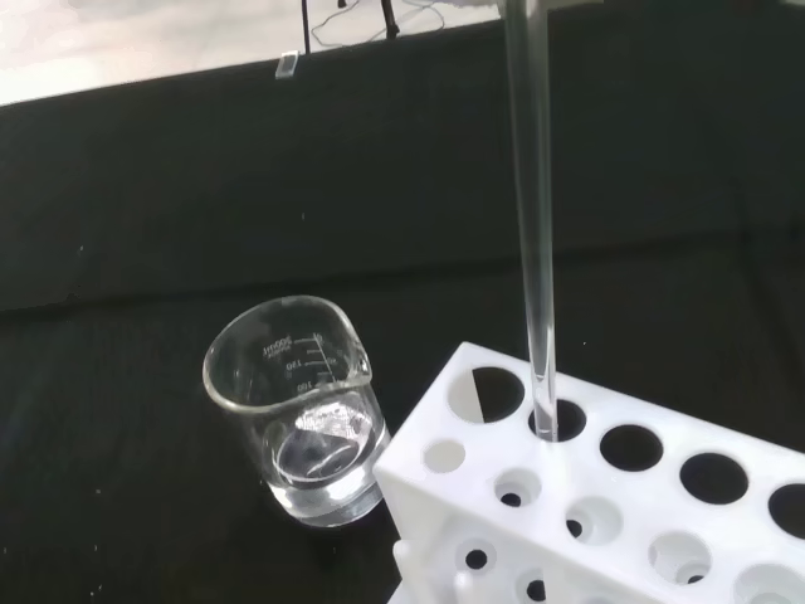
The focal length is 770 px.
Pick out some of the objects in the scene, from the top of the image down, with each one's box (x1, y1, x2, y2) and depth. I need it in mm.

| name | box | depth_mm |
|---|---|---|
| glass beaker | [203, 296, 390, 526] | 389 |
| white test tube rack | [375, 344, 805, 604] | 261 |

